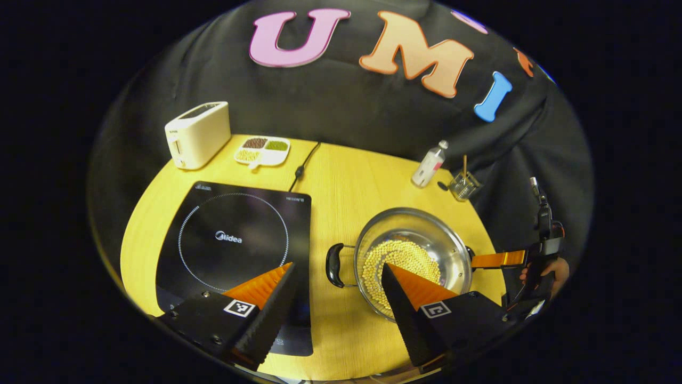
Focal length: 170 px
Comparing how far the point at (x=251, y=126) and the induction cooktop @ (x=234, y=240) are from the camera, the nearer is the induction cooktop @ (x=234, y=240).
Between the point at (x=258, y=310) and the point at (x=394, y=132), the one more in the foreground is the point at (x=258, y=310).
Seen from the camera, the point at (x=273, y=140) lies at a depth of 51.4 cm.
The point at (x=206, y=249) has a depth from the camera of 19.3 cm.
